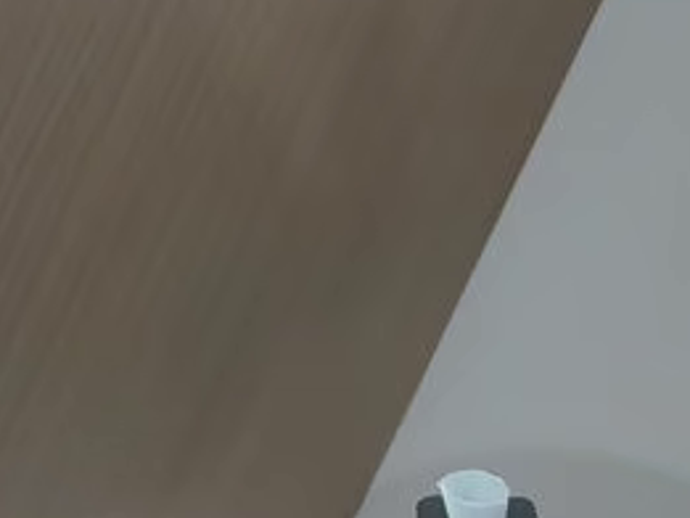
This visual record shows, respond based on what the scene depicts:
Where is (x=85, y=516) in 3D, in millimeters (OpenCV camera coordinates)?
(-140, 141, 576)

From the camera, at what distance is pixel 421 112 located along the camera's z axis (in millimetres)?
672

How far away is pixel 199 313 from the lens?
1.891ft

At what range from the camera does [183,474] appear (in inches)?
25.00

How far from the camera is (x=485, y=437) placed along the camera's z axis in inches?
32.56

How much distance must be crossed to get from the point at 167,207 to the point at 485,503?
14.68 inches

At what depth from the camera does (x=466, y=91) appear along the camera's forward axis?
0.70 metres

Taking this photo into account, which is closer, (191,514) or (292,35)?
(292,35)

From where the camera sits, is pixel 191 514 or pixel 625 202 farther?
pixel 625 202

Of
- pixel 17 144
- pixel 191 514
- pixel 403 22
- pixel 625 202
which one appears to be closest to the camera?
pixel 17 144

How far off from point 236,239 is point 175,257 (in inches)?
1.76

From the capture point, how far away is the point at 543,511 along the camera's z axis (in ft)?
2.62

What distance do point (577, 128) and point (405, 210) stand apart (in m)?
0.17

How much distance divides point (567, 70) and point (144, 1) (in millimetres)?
448

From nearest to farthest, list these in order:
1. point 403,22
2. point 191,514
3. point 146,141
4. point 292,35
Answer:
point 146,141 < point 292,35 < point 403,22 < point 191,514

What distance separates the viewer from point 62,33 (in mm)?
424

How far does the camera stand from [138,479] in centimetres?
59.9

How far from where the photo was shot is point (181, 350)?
0.58 meters

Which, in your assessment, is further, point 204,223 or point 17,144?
point 204,223

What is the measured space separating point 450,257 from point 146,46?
389 mm

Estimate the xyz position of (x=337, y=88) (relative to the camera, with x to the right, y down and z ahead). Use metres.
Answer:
(-0.003, -0.094, 0.585)

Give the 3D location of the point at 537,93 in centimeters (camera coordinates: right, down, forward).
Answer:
(15.0, -12.7, 80.0)

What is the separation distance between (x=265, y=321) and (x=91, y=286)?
0.15 metres
